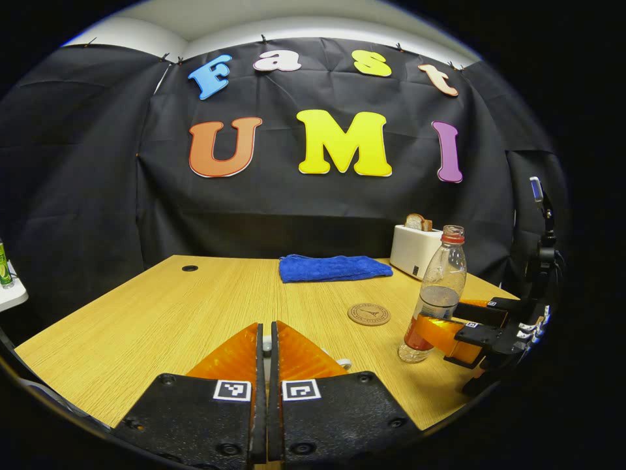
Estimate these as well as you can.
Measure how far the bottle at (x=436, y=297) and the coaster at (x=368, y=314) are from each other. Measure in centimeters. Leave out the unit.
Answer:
20.2
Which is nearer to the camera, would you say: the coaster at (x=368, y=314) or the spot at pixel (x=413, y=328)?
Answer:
spot at pixel (x=413, y=328)
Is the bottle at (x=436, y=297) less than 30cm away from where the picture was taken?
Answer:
Yes
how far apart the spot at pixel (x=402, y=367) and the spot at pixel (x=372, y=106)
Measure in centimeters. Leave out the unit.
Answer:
92.1
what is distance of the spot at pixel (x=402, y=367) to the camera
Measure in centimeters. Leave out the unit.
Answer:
21.3
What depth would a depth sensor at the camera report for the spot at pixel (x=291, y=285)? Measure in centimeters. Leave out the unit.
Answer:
50.8
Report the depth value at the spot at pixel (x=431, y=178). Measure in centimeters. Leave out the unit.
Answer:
71.9
